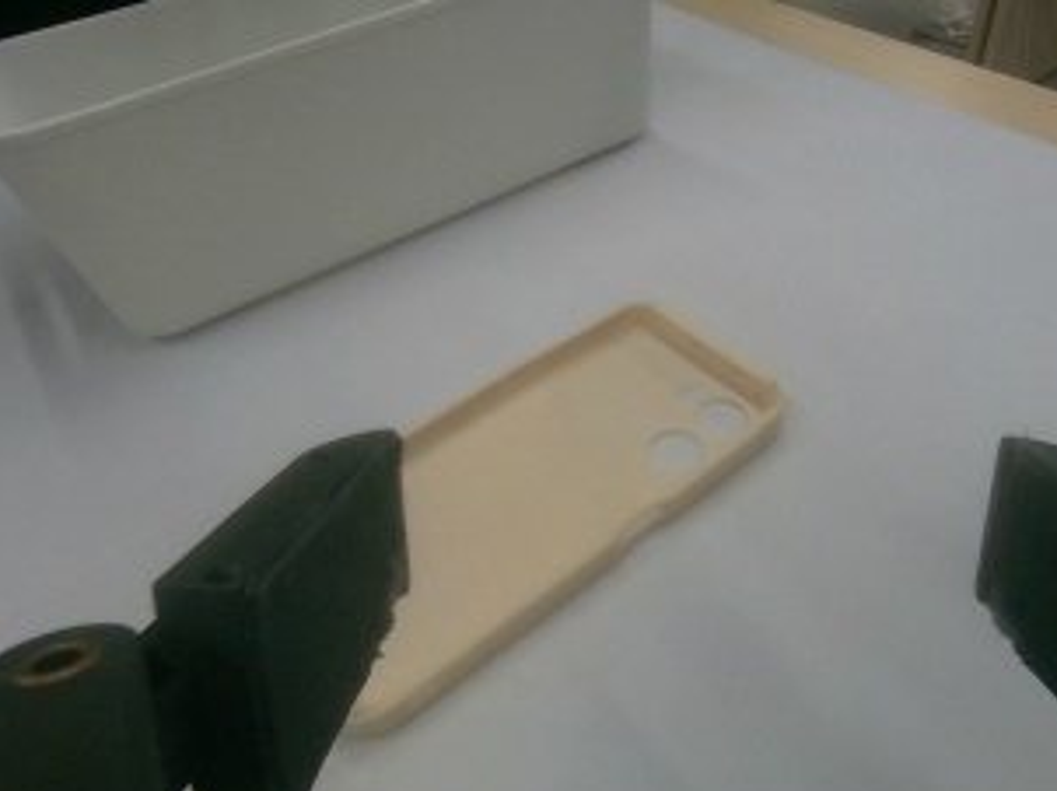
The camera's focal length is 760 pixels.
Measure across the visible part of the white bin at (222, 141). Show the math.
Real size ~ 25.4 cm
Edges: (24, 202), (645, 47)
Size in pixels = sqrt((645 - 24)**2 + (202 - 47)**2) = 640 px
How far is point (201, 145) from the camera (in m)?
0.267
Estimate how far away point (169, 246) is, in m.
0.282
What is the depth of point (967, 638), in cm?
19.9
